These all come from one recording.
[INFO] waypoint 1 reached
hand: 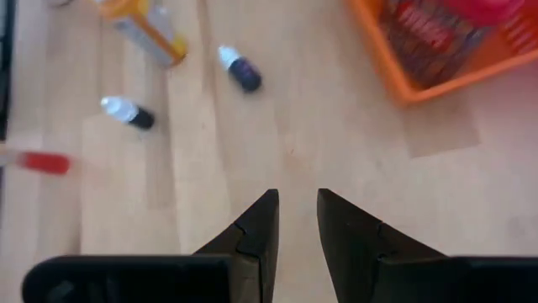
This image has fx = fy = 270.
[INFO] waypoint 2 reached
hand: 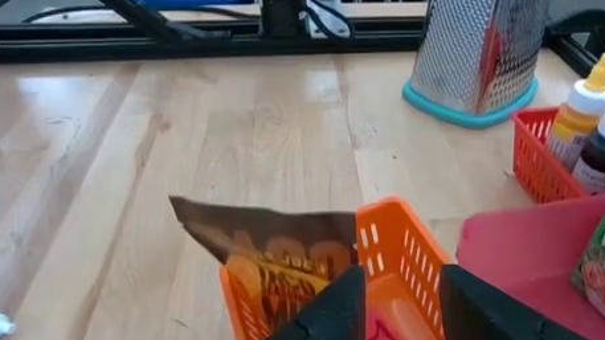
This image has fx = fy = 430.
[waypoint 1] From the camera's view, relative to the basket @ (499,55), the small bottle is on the left.
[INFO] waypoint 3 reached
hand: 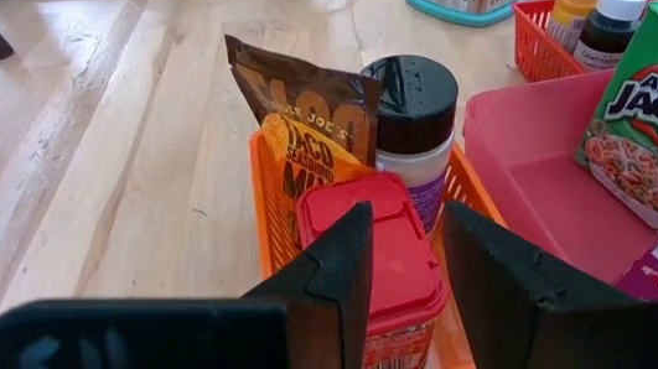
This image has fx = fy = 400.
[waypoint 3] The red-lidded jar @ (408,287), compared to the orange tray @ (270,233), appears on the right side in the image.
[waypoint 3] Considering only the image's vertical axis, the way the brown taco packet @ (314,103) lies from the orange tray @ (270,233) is up.
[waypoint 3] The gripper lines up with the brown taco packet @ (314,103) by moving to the left.
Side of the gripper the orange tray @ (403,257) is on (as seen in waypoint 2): right
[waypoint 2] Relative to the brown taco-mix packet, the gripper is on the right.
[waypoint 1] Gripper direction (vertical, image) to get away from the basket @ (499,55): down.
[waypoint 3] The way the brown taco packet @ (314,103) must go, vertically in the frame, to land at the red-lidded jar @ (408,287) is down.
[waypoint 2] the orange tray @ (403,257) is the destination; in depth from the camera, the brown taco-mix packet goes farther
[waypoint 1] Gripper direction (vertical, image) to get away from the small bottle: down.
